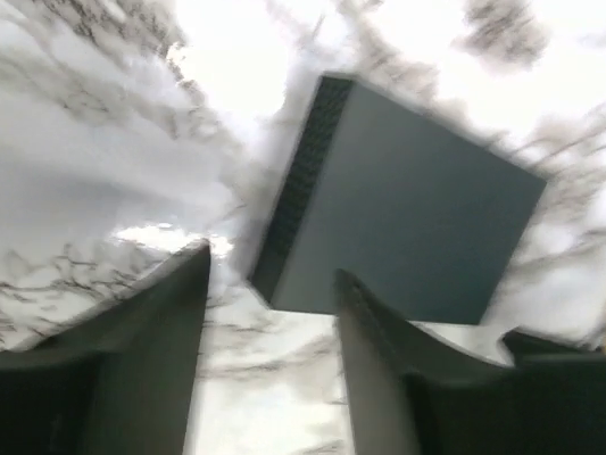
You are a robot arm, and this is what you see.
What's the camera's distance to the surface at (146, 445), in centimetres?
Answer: Estimated at 8.2 centimetres.
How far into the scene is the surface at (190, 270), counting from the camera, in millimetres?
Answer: Depth: 140 millimetres.
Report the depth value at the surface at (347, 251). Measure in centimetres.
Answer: Somewhere near 19.7 centimetres.
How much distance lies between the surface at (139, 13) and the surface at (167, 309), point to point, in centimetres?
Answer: It comes to 10.2 centimetres.
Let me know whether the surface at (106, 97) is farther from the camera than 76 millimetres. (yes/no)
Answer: yes
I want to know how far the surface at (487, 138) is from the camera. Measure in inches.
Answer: The camera is 10.1 inches from the surface at (487, 138).
